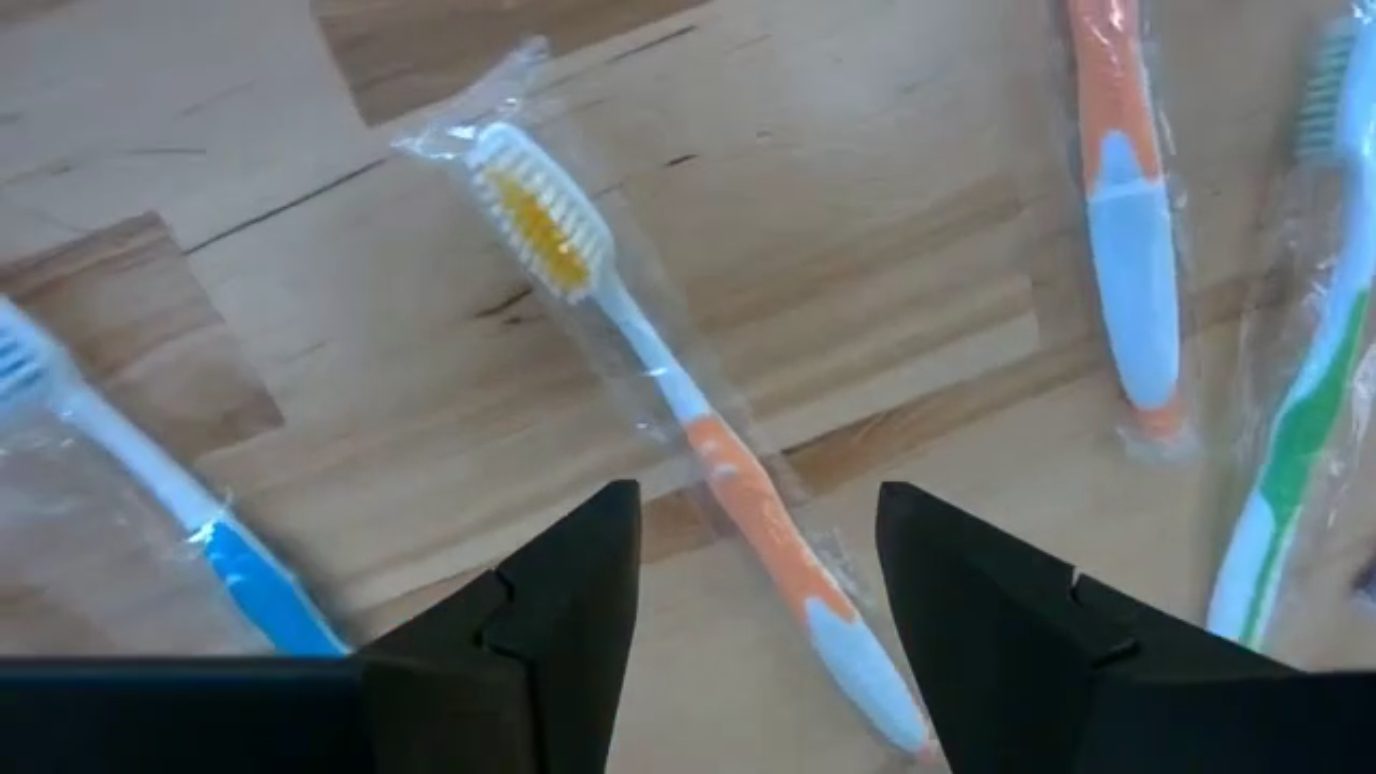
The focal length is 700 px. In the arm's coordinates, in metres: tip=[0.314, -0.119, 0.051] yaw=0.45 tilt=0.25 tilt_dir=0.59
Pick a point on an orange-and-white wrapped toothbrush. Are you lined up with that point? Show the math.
Orange-and-white wrapped toothbrush: pixel (689, 431)
Where the gripper would land: (683, 412)
Error right in the image ≈ 0.001 m
Error up in the image ≈ -0.004 m
Image right, in the arm's axes = (cos(yaw), sin(yaw)) = (cos(0.45), sin(0.45)) = (0.900, 0.435)
Image up, in the arm's axes = (-sin(yaw), cos(yaw)) = (-0.435, 0.900)
Move = error right × image right + error up × image up = 0.001 × (0.900, 0.435) + (-0.004) × (-0.435, 0.900) = (0.003, -0.003) m
Target = tip + move = (0.314, -0.119) + (0.003, -0.003) = (0.317, -0.122) m
Length of the move = √(0.003² + (-0.003)²) = 0.004 m
Lined up (within 0.02 m)? 0.004 < 0.02, so yes
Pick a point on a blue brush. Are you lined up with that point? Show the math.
Blue brush: pixel (194, 527)
Where the gripper would land: (683, 412)
Error right in the image ≈ -0.103 m
Error up in the image ≈ -0.018 m
Image right, in the arm's axes = (cos(yaw), sin(yaw)) = (cos(0.45), sin(0.45)) = (0.900, 0.435)
Image up, in the arm's axes = (-sin(yaw), cos(yaw)) = (-0.435, 0.900)
Move = error right × image right + error up × image up = -0.103 × (0.900, 0.435) + (-0.018) × (-0.435, 0.900) = (-0.085, -0.061) m
Target = tip + move = (0.314, -0.119) + (-0.085, -0.061) = (0.229, -0.180) m
Length of the move = √((-0.085)² + (-0.061)²) = 0.105 m
Lined up (within 0.02 m)? 0.105 ≥ 0.02, so no
